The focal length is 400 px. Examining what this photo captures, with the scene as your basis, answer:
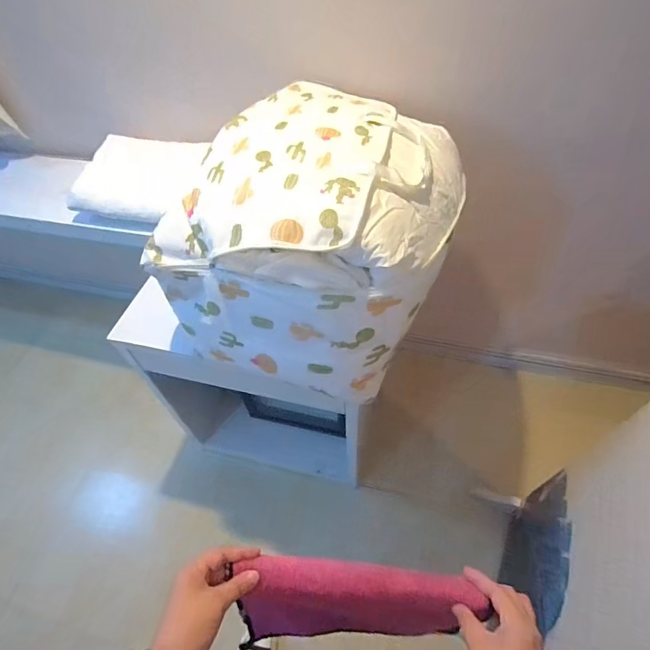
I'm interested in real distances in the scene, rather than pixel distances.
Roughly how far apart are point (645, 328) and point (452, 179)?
886 mm

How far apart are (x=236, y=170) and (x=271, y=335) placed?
0.288 m

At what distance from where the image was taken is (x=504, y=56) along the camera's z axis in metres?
1.368

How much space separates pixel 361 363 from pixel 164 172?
2.821 ft

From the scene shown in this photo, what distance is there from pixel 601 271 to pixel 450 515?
3.320 ft

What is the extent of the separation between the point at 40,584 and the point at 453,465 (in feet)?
4.922

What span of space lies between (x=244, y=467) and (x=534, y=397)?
111.5 centimetres

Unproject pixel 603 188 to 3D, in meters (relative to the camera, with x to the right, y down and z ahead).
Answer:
(0.892, -0.437, 1.290)

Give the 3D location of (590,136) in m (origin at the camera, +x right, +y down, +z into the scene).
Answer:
(0.845, -0.601, 1.279)

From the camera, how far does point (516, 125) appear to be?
4.746ft

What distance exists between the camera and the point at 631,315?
1266 mm

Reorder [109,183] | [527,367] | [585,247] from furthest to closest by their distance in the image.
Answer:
1. [527,367]
2. [585,247]
3. [109,183]

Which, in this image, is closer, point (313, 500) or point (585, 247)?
point (585, 247)

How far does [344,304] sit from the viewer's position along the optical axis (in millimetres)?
634

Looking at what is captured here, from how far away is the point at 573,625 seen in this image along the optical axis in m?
0.684

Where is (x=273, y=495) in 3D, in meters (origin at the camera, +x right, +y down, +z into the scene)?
(-0.197, 0.651, 1.531)

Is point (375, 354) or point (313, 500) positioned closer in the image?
point (375, 354)

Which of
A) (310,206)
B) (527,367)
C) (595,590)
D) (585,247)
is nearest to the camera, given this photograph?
(310,206)

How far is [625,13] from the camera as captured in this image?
43.98 inches

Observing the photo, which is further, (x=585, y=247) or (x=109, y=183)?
(x=585, y=247)

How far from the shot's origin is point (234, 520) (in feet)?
4.880

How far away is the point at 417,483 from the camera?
1.589 metres

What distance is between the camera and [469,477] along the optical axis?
1.529 m
